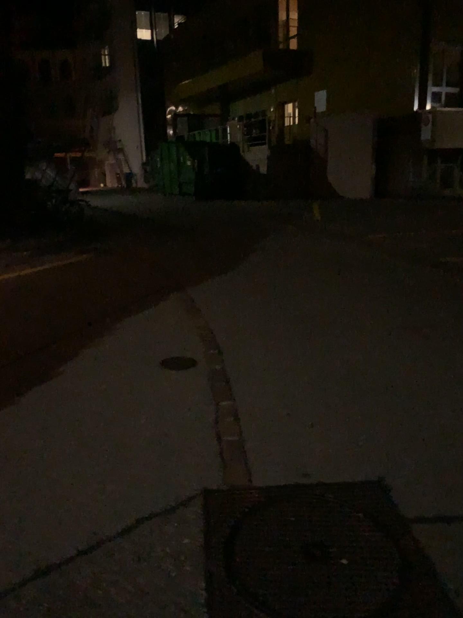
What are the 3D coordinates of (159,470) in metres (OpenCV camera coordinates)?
(-0.34, 0.81, 2.46)

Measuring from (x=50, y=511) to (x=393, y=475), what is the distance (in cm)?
155

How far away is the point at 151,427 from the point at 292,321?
7.02ft

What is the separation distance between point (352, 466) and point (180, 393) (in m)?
1.23

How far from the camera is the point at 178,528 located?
208 cm

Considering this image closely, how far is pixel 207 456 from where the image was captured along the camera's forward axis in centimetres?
261

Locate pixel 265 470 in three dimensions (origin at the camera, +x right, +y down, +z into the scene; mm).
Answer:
(168, 814, 2486)

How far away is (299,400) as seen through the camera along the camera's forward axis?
3.18 metres

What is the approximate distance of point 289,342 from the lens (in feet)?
13.6

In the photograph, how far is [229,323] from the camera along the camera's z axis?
4.67 metres

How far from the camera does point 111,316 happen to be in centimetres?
489

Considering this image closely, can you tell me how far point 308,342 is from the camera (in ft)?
13.6

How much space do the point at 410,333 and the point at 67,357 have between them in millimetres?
2777

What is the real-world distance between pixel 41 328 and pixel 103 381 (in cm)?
133

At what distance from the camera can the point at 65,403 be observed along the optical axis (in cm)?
313

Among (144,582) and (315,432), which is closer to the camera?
(144,582)

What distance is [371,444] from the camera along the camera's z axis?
2.69 metres

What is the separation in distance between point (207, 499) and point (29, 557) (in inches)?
29.1

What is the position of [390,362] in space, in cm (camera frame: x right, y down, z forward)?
(116, 43, 373)
